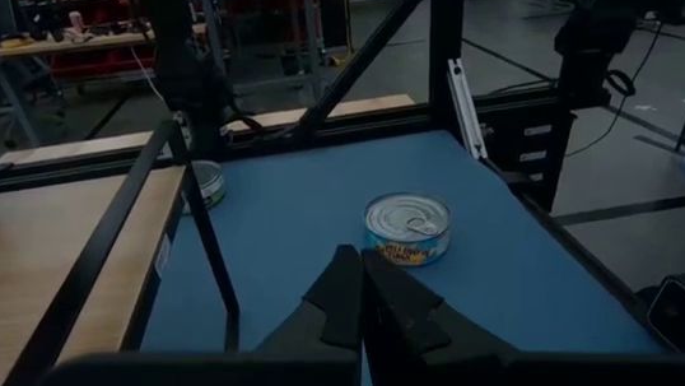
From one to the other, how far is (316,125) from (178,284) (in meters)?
0.324

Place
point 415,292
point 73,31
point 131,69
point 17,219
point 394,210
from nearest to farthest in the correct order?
point 415,292
point 17,219
point 394,210
point 73,31
point 131,69

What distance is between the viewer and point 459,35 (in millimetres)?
591

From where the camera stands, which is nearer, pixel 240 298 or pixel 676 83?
pixel 240 298

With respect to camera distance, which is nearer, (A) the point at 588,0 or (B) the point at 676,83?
(A) the point at 588,0

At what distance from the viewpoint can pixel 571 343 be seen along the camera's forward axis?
0.309m

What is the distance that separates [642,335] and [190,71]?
548 millimetres

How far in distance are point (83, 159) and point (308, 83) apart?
2.500m

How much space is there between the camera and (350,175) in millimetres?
552

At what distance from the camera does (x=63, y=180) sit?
592 millimetres

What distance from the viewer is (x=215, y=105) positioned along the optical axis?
588 mm

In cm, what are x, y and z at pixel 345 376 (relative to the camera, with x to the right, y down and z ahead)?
(0.0, 1.6, 3.5)

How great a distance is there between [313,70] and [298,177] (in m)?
2.425

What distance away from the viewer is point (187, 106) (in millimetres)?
571

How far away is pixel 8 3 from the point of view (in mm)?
2853

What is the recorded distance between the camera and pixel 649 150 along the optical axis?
221.7cm

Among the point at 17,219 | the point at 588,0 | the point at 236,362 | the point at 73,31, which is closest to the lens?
the point at 236,362

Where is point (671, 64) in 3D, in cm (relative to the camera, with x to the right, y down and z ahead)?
(256.4, -100.2, 329.2)

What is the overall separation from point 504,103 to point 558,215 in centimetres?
132.7

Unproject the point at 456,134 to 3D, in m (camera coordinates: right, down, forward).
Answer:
(0.169, -0.087, 0.621)

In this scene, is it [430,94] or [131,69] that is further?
[131,69]

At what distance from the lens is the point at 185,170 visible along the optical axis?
0.884 ft

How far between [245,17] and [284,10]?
342 millimetres
